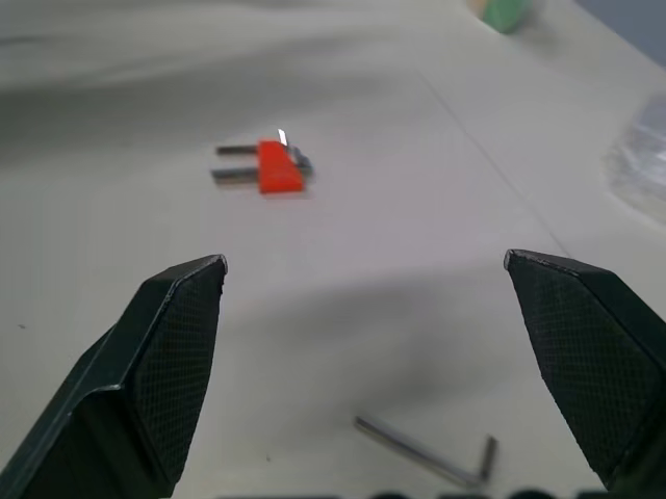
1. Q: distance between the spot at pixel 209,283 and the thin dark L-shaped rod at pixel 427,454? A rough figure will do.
6 inches
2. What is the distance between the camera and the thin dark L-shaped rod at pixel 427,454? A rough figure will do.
8 inches
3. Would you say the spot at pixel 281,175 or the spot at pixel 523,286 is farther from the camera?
the spot at pixel 281,175
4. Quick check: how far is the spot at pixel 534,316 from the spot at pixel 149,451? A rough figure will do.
3 inches
